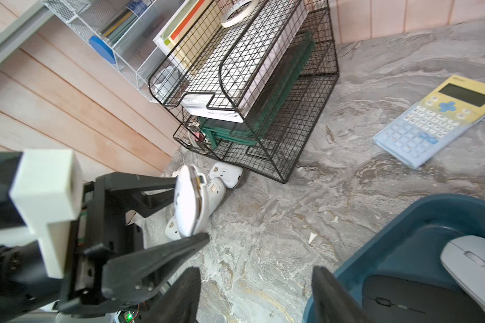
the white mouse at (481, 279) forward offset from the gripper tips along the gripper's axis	6.9 cm
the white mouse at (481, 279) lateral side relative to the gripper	Right
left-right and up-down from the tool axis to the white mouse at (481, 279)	Right 23.4 cm and down 9.9 cm
